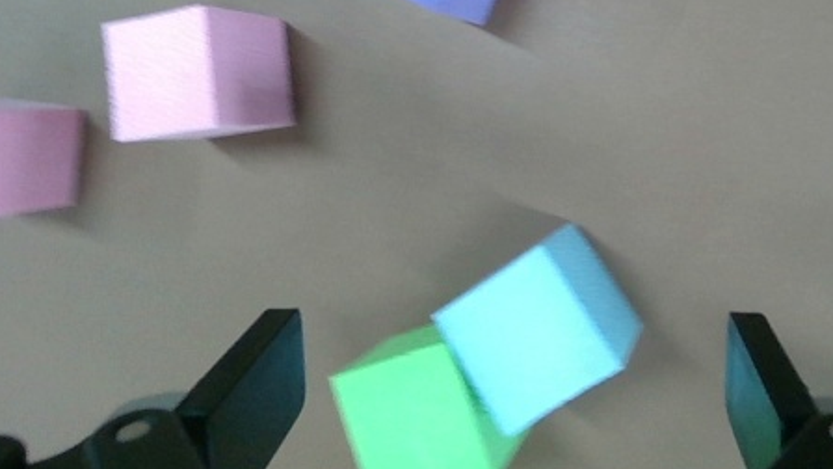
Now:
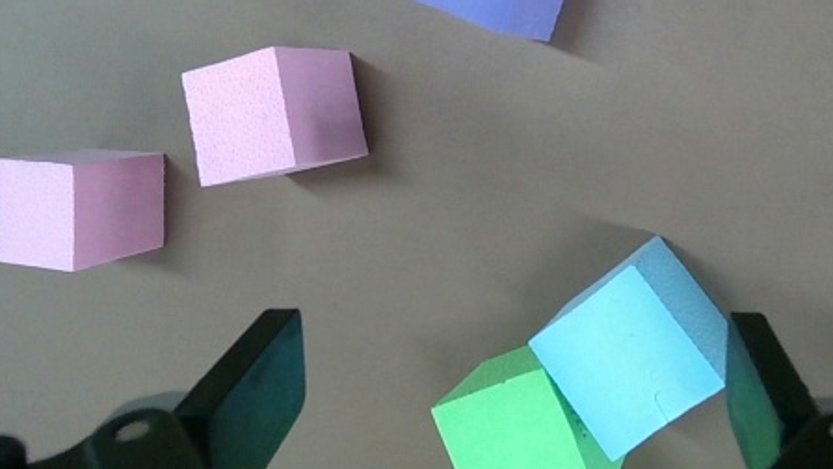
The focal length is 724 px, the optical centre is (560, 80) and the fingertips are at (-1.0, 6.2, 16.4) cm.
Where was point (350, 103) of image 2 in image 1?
[279, 70]
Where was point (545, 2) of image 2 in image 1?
out of view
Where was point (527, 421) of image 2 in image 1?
[426, 394]
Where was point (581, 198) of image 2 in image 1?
[499, 181]
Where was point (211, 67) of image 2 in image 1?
[136, 21]
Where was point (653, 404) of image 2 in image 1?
[551, 384]
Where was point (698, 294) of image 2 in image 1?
[605, 281]
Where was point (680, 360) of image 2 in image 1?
[583, 342]
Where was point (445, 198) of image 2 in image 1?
[366, 171]
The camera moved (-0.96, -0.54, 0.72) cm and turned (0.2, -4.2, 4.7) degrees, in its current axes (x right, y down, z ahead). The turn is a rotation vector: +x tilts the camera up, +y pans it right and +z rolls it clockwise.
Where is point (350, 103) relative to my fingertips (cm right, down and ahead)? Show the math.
Match in image 1: (279, 70)
Lens distortion: small, but there's too little parallax to triangulate reliably
Depth ≈ 39.8 cm
Right of the camera = (x − centre x) × depth / focal length = (350 − 560) × 39.8 / 724 = -11.5 cm
Down from the camera = (y − centre y) × depth / focal length = (103 − 80) × 39.8 / 724 = 1.3 cm
Offset = (right, down, depth) − fingertips = (-11.5, 1.3, 39.8) − (-1.0, 6.2, 16.4) = (-10.5, -4.9, 23.4) cm
If I closed now, would that point be between the fingertips? no
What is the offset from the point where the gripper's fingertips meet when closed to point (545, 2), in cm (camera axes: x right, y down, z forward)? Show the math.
Match in image 1: out of view, so can't triangulate
Depth ≈ 34.5 cm
Right of the camera = (x − centre x) × depth / focal length = (545 − 560) × 34.5 / 724 = -0.7 cm
Down from the camera = (y − centre y) × depth / focal length = (2 − 80) × 34.5 / 724 = -3.7 cm
Offset = (right, down, depth) − fingertips = (-0.7, -3.7, 34.5) − (-1.0, 6.2, 16.4) = (0.3, -9.9, 18.1) cm
If I closed now, would that point be between the fingertips? no
